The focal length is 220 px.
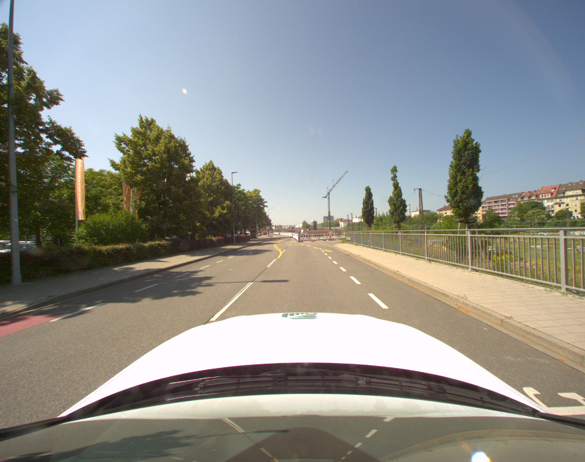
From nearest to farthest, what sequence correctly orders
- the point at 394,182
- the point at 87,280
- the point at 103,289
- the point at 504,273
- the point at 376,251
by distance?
the point at 504,273
the point at 103,289
the point at 87,280
the point at 376,251
the point at 394,182

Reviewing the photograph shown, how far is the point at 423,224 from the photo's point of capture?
46856 mm

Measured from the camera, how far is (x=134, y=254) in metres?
12.3

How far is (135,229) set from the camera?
46.2 ft

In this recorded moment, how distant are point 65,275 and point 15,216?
2.49 metres

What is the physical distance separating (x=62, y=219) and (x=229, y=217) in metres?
15.7

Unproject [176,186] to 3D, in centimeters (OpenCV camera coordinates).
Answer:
(-936, -334, 1704)

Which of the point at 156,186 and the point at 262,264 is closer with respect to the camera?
the point at 262,264

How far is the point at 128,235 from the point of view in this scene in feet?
45.4

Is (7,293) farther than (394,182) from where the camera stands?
No

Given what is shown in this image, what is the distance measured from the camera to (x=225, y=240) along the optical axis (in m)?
28.2

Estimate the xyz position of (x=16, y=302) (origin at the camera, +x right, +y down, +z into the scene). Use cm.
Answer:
(-675, 173, 528)

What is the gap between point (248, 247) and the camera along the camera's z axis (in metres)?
24.9

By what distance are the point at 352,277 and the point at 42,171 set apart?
1286 centimetres

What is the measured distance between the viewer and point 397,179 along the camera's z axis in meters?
16.8

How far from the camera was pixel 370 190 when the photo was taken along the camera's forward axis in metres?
23.9

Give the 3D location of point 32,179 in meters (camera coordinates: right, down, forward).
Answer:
(-10.41, -1.97, 8.62)

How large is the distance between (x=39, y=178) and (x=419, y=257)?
666 inches

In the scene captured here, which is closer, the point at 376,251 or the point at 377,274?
the point at 377,274

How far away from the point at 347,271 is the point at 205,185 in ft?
85.0

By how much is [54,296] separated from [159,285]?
231 centimetres

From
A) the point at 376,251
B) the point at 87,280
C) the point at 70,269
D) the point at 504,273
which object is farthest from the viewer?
the point at 376,251

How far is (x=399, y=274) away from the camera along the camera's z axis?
7137 millimetres
